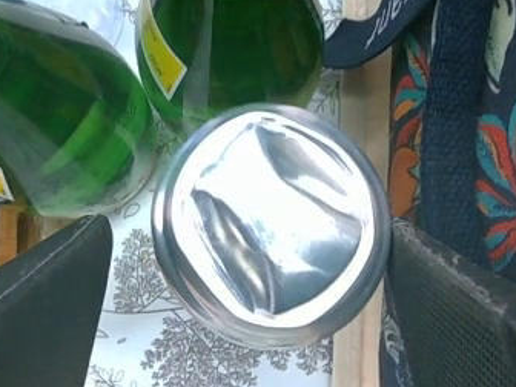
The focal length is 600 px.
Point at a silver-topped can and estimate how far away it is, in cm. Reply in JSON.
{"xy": [272, 217], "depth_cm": 12.9}
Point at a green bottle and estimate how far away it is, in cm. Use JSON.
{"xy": [31, 105], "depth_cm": 15.6}
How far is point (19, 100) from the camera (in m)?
0.151
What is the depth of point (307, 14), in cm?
17.2
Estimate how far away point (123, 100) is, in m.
0.201
